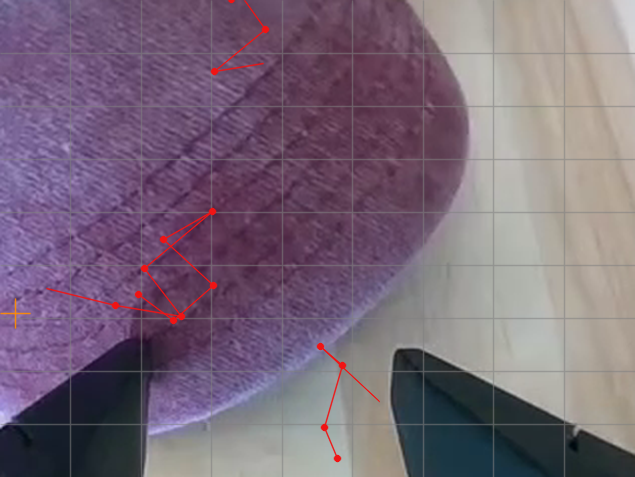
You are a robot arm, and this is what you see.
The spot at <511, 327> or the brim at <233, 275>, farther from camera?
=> spot at <511, 327>
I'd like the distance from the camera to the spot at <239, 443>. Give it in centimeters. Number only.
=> 12.6
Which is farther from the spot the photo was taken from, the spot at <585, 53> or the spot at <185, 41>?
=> spot at <585, 53>
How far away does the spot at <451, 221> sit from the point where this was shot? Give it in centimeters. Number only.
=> 14.2
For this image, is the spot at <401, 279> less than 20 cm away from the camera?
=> Yes
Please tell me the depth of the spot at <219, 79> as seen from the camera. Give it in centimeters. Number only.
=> 11.8
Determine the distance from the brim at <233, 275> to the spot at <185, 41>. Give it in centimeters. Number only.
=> 4.4
